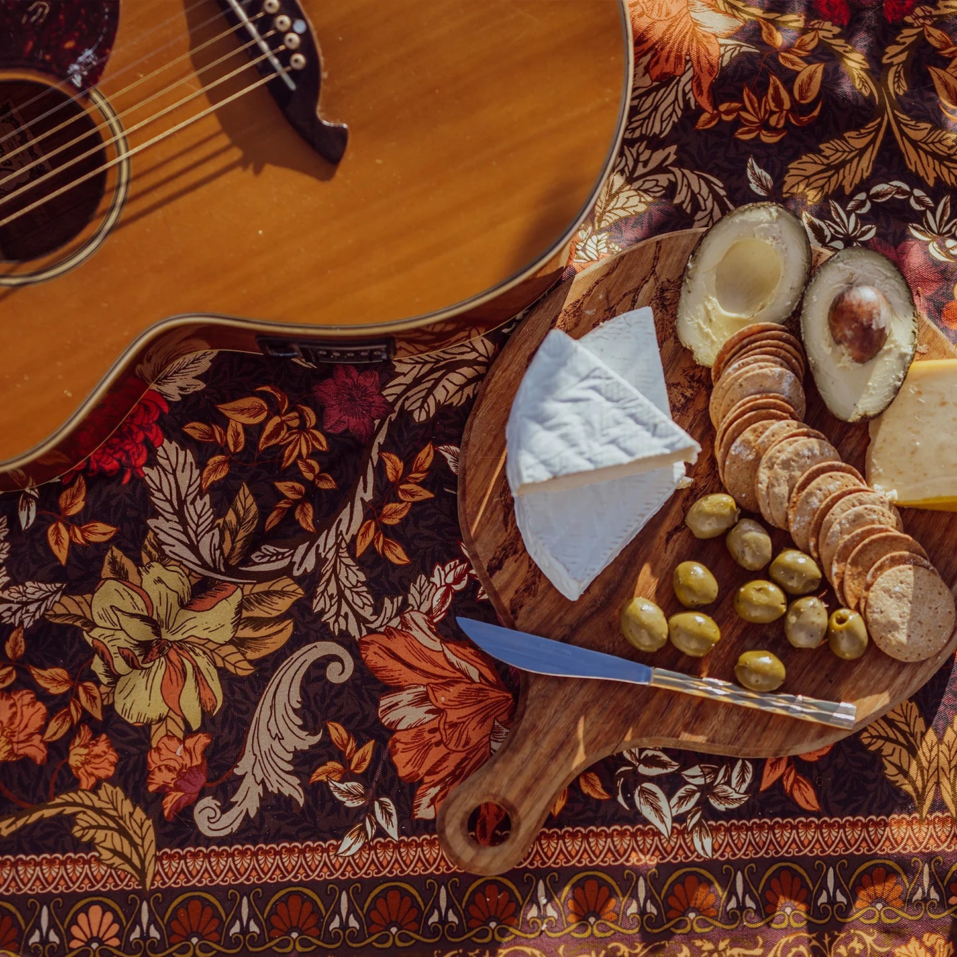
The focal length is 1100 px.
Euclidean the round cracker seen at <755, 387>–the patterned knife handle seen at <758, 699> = 0.172 meters
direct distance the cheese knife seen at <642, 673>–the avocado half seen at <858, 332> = 0.219 meters
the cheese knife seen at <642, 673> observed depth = 0.604 meters
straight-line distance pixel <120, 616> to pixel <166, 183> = 0.248 meters
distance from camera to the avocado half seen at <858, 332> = 0.597 meters
